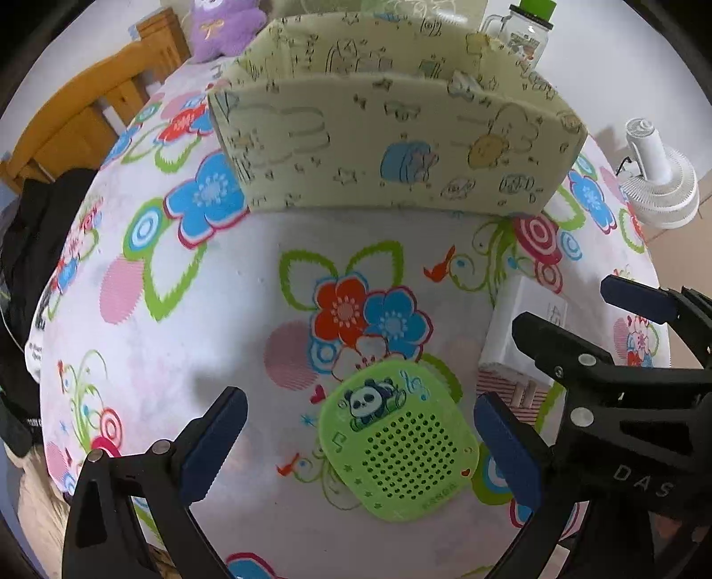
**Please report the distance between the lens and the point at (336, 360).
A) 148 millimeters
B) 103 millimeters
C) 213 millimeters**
A)

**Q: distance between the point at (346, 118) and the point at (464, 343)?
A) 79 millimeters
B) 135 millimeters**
B)

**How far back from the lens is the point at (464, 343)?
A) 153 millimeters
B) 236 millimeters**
A)

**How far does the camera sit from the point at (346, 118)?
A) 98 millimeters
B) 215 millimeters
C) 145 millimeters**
A)

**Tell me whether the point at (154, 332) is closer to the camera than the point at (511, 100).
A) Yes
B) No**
B)

